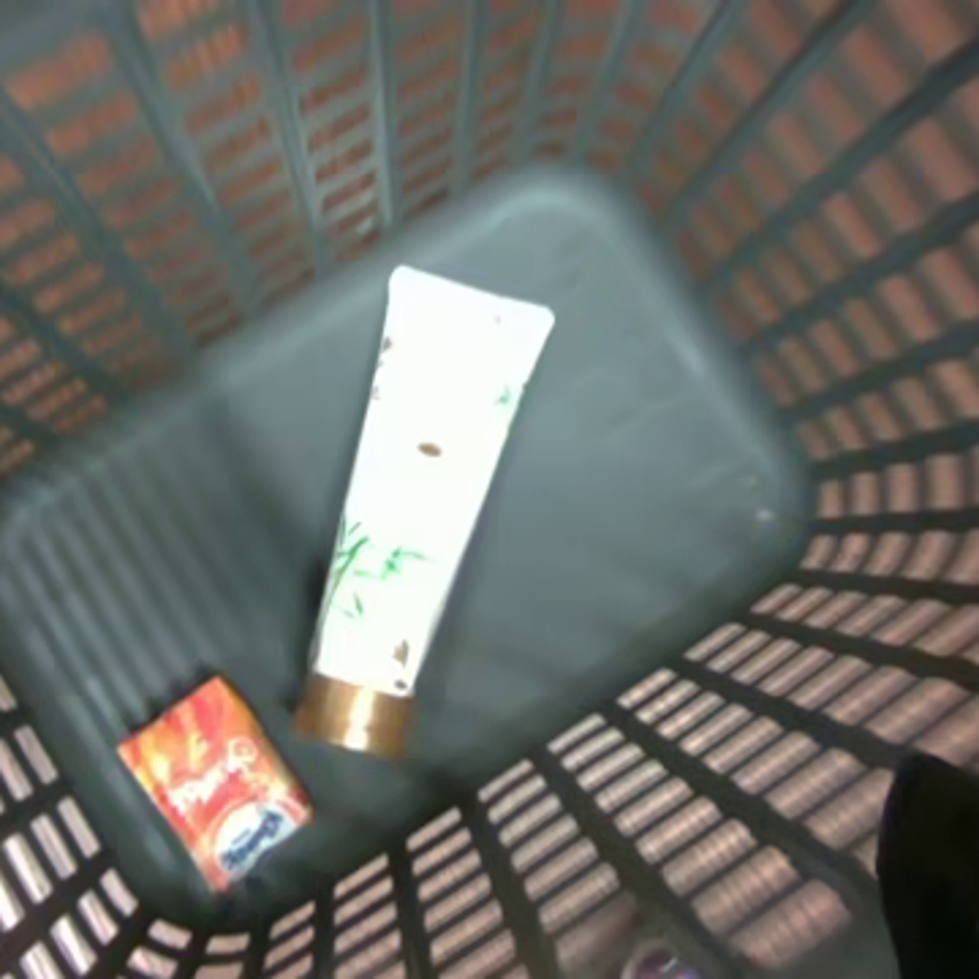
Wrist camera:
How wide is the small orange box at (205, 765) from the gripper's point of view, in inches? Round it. 2 inches
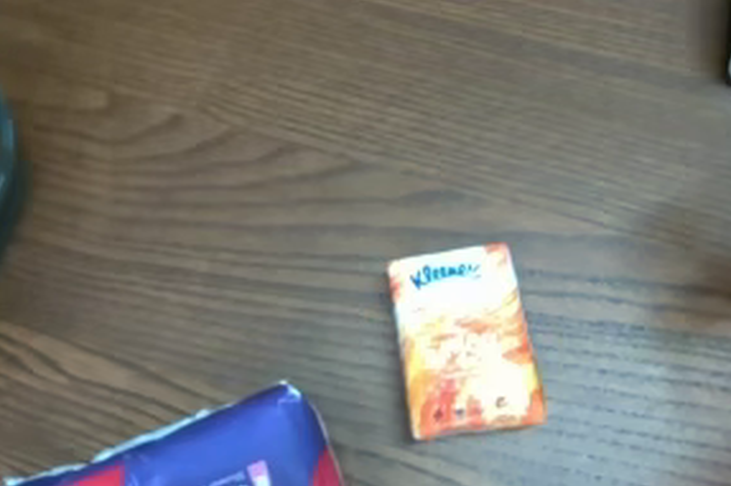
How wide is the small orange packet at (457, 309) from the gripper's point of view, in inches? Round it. 2 inches
